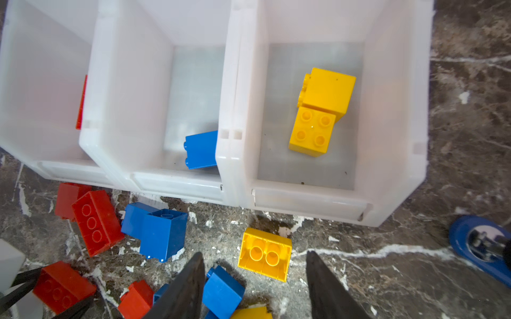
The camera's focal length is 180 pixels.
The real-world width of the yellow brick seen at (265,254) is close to 2 inches.
